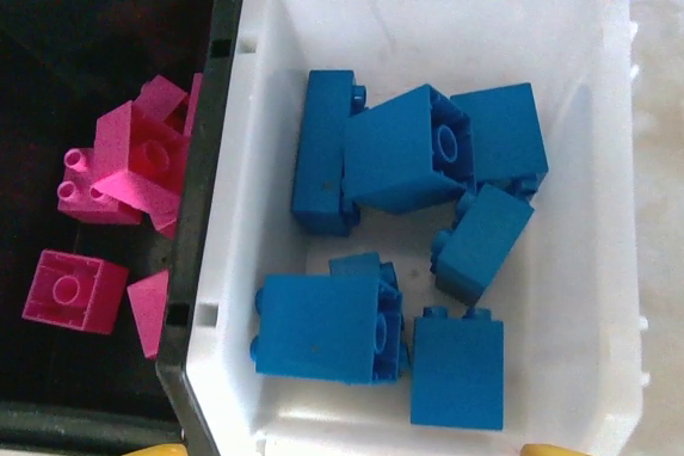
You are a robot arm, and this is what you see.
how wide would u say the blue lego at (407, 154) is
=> About 49 millimeters
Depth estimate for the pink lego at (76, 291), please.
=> About 206 millimeters
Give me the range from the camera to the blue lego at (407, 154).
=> About 158 millimeters
